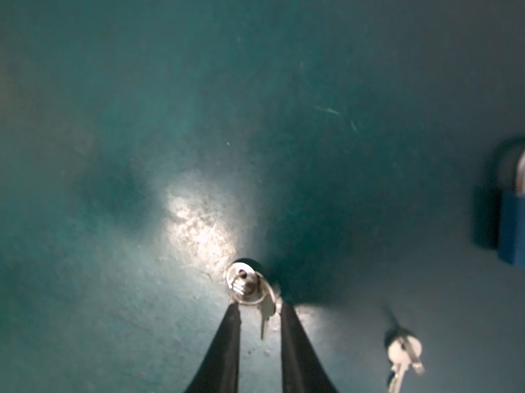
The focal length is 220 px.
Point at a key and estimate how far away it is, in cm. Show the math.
Position in the image: (406, 347)
Opposite edges: (392, 364), (421, 363)
Size in pixels = sqrt((421 - 392)**2 + (364 - 363)**2) = 29 px
True size ~ 1.3 cm
Depth = focal length * true size / size in pixels = 220 * 1.3 / 29 = 9.9 cm
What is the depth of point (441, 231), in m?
0.088
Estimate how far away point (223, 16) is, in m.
0.083
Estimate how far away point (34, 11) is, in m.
0.092
